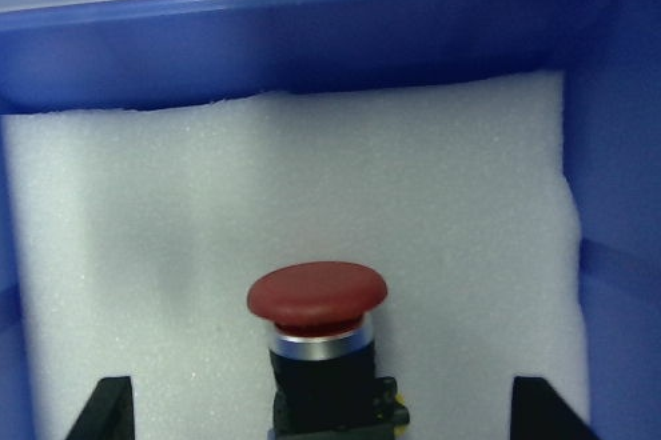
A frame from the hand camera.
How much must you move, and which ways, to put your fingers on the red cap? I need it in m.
0.002 meters to the left, 0.024 meters up, 0.001 meters forward
